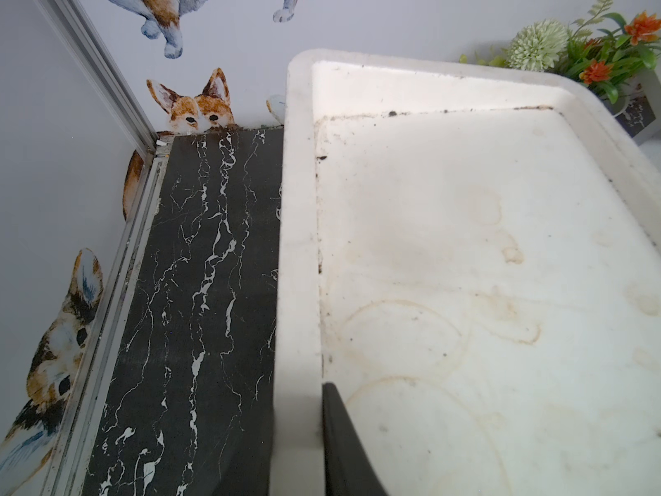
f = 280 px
what is distance between pixel 112,404 and the cabinet at 471,258 ~41.5cm.
From the camera's point of view, which is nearer: pixel 491,342 or pixel 262,218? Pixel 491,342.
Not the pixel distance, the real one: how far is pixel 535,112 from pixel 581,131? ~2.6cm.
How far off is pixel 112,404 from whoever took this picture? ~31.4cm.
Tell me which of pixel 581,131 and the cabinet at 471,258 is more distant from the lens. Pixel 581,131.
Which is the far one, pixel 484,33 or pixel 535,112? Pixel 484,33.
the camera and pixel 428,127 more than 20cm apart? No.
Estimate the real-world distance between pixel 262,218 and pixel 428,127. ~31.8cm.
